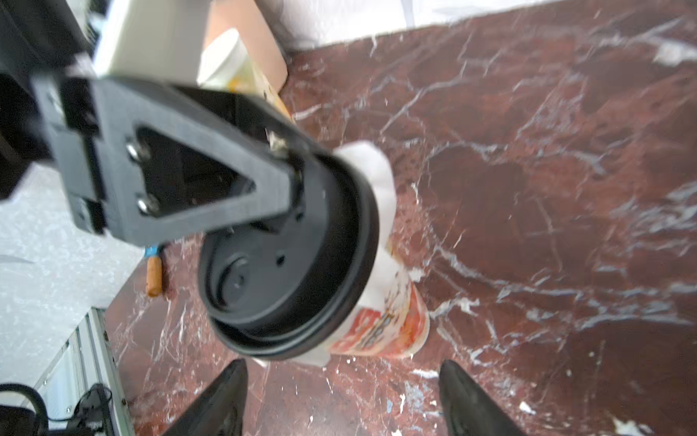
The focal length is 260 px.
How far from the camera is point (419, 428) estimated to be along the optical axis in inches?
7.95

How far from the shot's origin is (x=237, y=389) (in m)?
0.08

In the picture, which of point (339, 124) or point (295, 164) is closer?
point (295, 164)

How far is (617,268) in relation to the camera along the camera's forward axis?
0.634 ft

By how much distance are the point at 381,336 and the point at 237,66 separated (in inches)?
13.08

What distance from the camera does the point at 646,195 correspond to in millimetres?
205

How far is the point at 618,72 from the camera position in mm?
258

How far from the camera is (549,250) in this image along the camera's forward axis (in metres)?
0.22

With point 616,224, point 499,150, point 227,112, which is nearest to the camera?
point 227,112

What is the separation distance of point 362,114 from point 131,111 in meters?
0.36

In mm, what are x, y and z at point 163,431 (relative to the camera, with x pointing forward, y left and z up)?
(315, 232, -249)

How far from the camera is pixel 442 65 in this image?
37.8 centimetres

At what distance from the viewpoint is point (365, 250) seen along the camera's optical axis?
0.09m

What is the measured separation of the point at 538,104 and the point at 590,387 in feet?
0.79

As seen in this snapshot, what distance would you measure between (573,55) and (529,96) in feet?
0.20

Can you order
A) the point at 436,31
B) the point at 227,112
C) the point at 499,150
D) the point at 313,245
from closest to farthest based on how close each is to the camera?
the point at 313,245 → the point at 227,112 → the point at 499,150 → the point at 436,31

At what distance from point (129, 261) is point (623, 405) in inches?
31.56

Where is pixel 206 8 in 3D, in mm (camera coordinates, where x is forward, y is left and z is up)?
(135, 74, 102)

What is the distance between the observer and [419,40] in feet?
1.42

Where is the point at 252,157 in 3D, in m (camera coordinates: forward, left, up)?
(0.097, 0.036, 0.021)

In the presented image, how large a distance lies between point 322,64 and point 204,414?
60.1 centimetres

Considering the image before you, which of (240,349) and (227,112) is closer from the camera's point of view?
(240,349)

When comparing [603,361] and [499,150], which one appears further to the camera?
[499,150]
